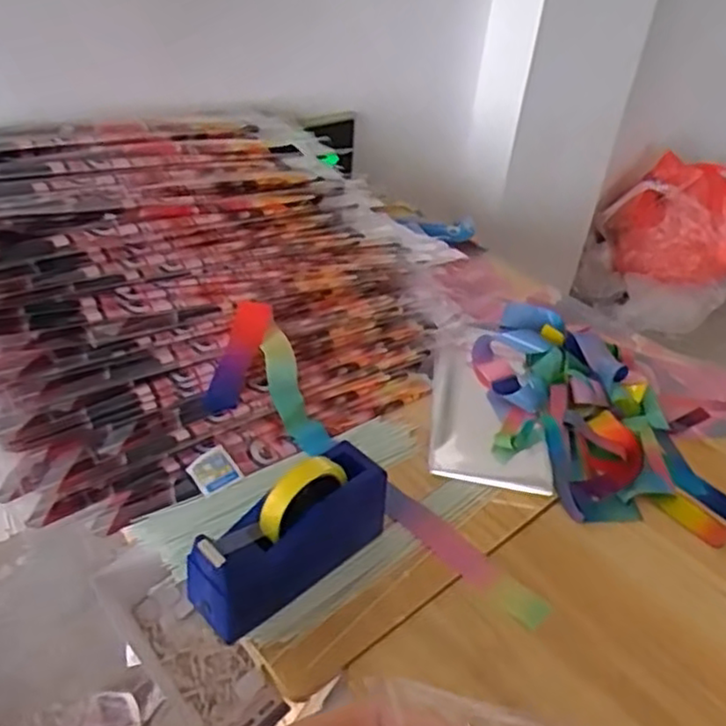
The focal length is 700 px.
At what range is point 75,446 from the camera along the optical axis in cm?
84.9

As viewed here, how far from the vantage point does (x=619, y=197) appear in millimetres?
2387

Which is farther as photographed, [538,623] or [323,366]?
[323,366]

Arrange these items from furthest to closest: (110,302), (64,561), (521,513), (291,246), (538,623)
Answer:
1. (64,561)
2. (291,246)
3. (110,302)
4. (521,513)
5. (538,623)

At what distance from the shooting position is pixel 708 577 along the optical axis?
2.455ft

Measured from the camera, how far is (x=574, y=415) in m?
0.913

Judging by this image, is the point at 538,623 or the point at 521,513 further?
the point at 521,513

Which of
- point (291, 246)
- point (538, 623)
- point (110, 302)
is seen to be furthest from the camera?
point (291, 246)

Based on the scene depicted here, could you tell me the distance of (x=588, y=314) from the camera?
1.207m

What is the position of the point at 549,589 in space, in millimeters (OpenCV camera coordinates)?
(197, 238, 738)

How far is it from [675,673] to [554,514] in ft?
0.663

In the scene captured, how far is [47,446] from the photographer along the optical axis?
2.767ft

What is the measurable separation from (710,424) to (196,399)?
70.0 cm

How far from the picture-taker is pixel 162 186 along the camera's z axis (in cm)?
111.1

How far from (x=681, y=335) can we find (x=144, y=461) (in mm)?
1808

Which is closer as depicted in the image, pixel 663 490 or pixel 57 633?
pixel 663 490

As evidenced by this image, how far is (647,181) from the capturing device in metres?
2.307

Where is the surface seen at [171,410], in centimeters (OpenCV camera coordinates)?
(-24.5, 6.1, 89.9)

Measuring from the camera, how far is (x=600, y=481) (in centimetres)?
84.9

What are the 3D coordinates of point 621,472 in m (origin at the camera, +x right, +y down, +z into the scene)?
(0.317, 0.134, 0.857)

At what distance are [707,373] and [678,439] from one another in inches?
6.99

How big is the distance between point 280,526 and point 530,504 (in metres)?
0.316

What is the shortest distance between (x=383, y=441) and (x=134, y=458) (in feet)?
1.007
